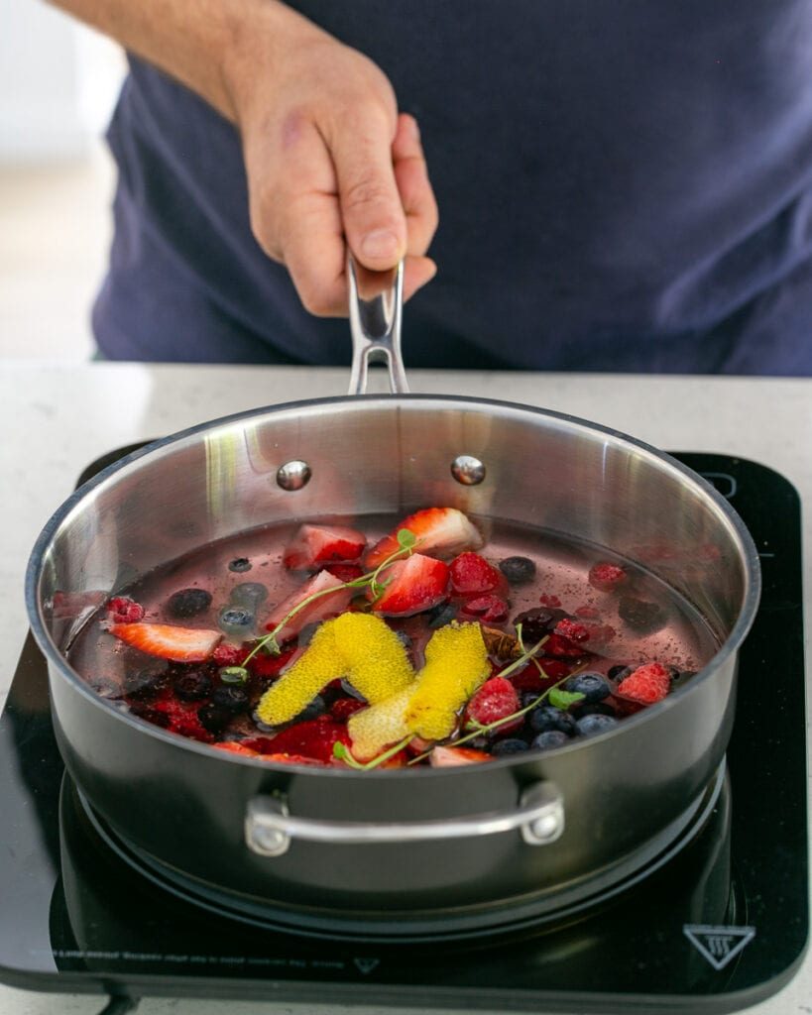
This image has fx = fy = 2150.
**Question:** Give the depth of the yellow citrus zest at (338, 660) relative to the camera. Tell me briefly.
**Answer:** The estimated depth of the yellow citrus zest at (338, 660) from the camera is 0.744 metres.

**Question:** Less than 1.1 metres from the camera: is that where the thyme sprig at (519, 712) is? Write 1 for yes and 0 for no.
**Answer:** 1

